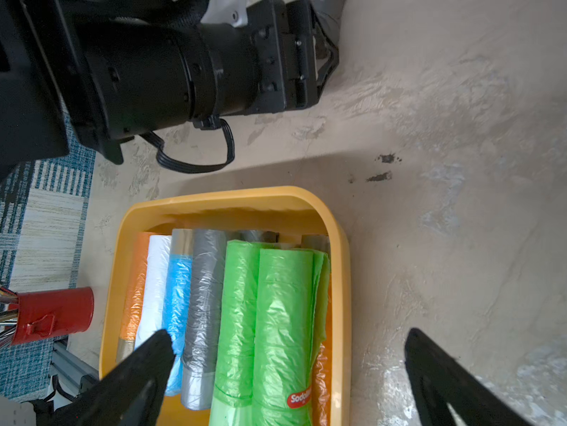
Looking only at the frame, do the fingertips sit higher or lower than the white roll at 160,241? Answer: Lower.
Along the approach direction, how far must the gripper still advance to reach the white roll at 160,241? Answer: Approximately 17.5 cm.
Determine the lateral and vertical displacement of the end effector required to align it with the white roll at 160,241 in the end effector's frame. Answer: Left: 15.3 cm; down: 6.9 cm.
